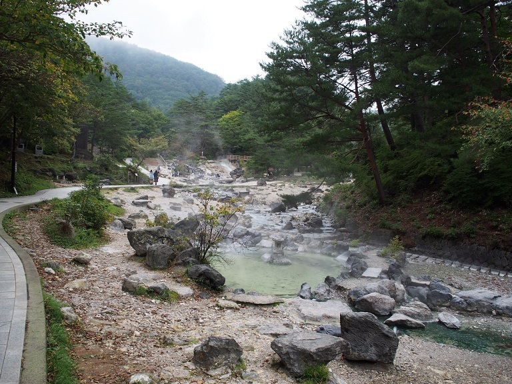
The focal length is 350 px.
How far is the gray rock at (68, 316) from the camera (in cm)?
487.5
